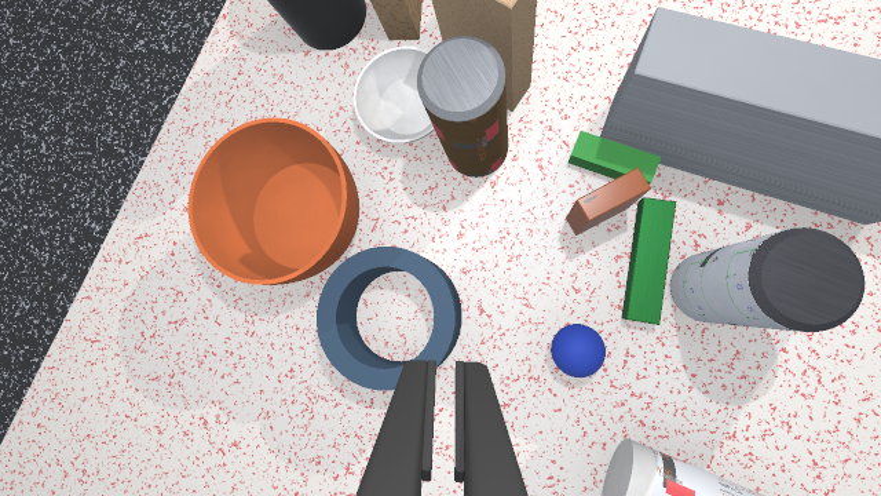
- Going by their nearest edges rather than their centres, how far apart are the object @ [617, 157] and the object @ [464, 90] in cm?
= 5.0
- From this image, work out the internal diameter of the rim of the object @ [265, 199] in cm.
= 12.2
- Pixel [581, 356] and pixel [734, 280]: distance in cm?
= 11.5
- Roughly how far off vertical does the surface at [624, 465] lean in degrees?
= 0
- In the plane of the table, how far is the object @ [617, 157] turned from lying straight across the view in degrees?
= 23
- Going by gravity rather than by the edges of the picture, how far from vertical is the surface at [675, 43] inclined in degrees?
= 90
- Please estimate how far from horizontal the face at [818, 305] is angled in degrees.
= 0
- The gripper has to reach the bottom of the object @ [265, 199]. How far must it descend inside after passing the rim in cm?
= 6.5
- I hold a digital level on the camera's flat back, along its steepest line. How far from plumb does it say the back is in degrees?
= 79
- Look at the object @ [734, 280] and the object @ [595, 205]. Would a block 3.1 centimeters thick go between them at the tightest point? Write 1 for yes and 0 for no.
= 1
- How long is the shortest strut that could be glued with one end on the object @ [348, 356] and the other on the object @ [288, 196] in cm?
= 0.8
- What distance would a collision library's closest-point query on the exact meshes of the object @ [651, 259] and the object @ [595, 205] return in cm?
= 0.7
